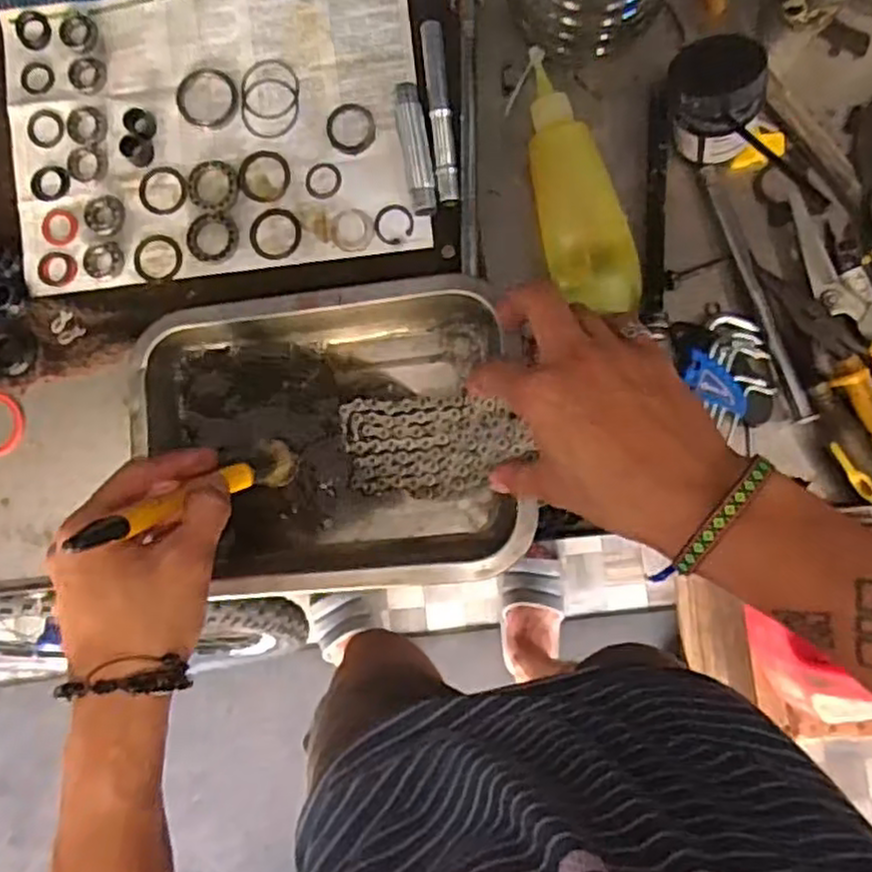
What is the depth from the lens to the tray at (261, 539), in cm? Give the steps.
Edge pixels: (135, 345), (517, 345)
True size across the view ≈ 25.0 cm
Size in pixels = 517 − 135 = 382 px
Focal length ≈ 740 px
Distance from the camera = focal length × true size ÷ size in pixels = 740 × 25.0 ÷ 382 = 48.4 cm
